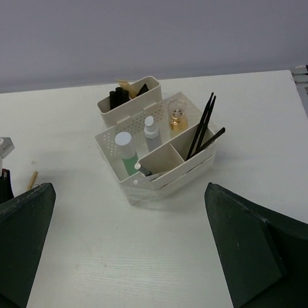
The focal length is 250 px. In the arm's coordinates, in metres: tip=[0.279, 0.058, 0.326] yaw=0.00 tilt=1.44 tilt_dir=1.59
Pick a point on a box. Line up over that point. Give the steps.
Box: pixel (169, 175)
Where the gripper would land: (168, 273)
Error right in the image ~ 0.020 m
Error up in the image ~ 0.117 m
Image right, in the arm's axes = (cos(yaw), sin(yaw)) = (cos(0.00), sin(0.00)) = (1.000, 0.000)
Image up, in the arm's axes = (-sin(yaw), cos(yaw)) = (0.000, 1.000)
Move = error right * image right + error up * image up = 0.020 * (1.000, 0.000) + 0.117 * (0.000, 1.000) = (0.020, 0.117) m
Goal = tip + move = (0.279, 0.058) + (0.020, 0.117) = (0.299, 0.175) m
Length of the move = sqrt(0.020**2 + 0.117**2) = 0.119 m
Lined up before the move (within 0.02 m)? 0.119 >= 0.02, so no
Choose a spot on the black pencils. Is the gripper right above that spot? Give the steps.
Black pencils: pixel (202, 132)
Where the gripper would land: (168, 273)
Error right in the image ~ 0.078 m
Error up in the image ~ 0.181 m
Image right, in the arm's axes = (cos(yaw), sin(yaw)) = (cos(0.00), sin(0.00)) = (1.000, 0.000)
Image up, in the arm's axes = (-sin(yaw), cos(yaw)) = (0.000, 1.000)
Move = error right * image right + error up * image up = 0.078 * (1.000, 0.000) + 0.181 * (0.000, 1.000) = (0.078, 0.181) m
Goal = tip + move = (0.279, 0.058) + (0.078, 0.181) = (0.357, 0.239) m
Length of the move = sqrt(0.078**2 + 0.181**2) = 0.197 m
Lined up (within 0.02 m)? 0.197 >= 0.02, so no
